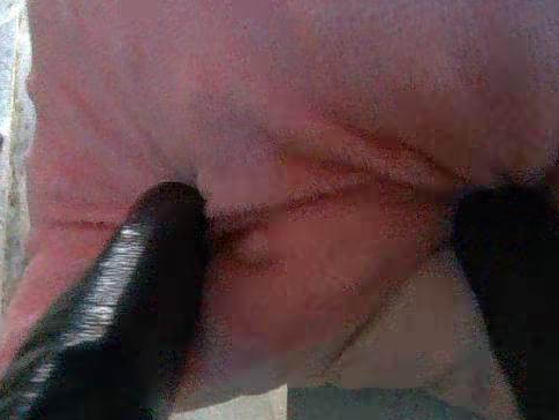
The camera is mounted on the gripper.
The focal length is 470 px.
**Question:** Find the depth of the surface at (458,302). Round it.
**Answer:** 4 inches

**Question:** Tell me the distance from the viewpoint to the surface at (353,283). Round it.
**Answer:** 3 inches

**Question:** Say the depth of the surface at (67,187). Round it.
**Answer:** 4 inches

